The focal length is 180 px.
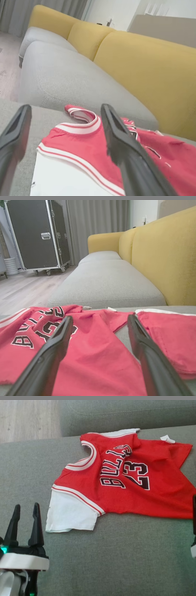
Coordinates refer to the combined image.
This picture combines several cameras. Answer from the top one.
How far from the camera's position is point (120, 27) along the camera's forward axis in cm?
206.4

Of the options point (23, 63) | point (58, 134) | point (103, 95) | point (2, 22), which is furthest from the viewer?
point (2, 22)

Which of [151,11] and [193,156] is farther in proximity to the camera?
[151,11]

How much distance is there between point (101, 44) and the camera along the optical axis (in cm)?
165.8

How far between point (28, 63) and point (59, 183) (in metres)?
0.893

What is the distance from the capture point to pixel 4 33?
2832mm

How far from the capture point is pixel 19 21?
305.6cm

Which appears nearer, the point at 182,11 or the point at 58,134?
the point at 58,134

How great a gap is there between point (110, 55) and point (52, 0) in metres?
2.406

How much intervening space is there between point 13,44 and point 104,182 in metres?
2.652

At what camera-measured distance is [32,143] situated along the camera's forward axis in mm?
260

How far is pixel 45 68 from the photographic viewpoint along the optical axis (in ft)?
2.558

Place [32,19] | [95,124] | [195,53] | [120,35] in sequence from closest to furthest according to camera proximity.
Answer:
1. [95,124]
2. [195,53]
3. [120,35]
4. [32,19]

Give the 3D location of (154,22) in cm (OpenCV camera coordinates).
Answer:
(47.4, -65.0, 162.5)

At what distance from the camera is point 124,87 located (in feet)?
3.861

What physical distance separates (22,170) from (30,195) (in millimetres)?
36

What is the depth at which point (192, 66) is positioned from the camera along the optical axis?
837mm

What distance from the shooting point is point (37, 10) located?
2.446 meters

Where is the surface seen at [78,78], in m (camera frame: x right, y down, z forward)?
(-0.087, -0.088, 0.782)

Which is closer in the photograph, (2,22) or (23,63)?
(23,63)

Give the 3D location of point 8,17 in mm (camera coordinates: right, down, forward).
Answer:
(-1615, -1469, 2964)

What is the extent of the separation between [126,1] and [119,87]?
1530mm

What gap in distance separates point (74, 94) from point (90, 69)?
453 millimetres
